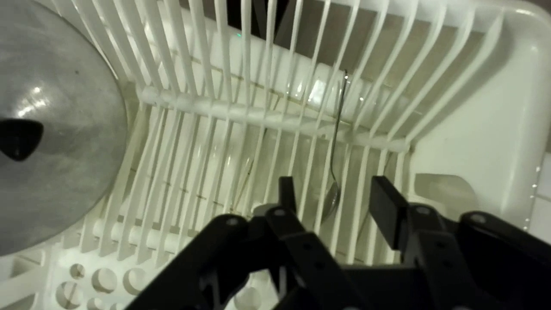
Q1. What's the z-distance of the dishrack near [482, 147] from the camera, in cm?
A1. about 19.4 centimeters

Q2. Which lies at a shorter distance from the camera: the metal lid near [60, 120] or the spoon near [331, 201]?
A2. the metal lid

Q3. How far back from the lens is the spot at [123, 144], in cm?
A3. about 25.2 centimeters

Q4. How far back from the lens is the spot at [340, 83], in cm?
A4. about 27.8 centimeters

Q5. In this image, which is closer: the spot at [66, 194] or the spot at [137, 137]?
A5. the spot at [66, 194]

Q6. Is the spot at [284, 155] nearer the camera than the spot at [490, 156] is? Answer yes or no.
A6. no

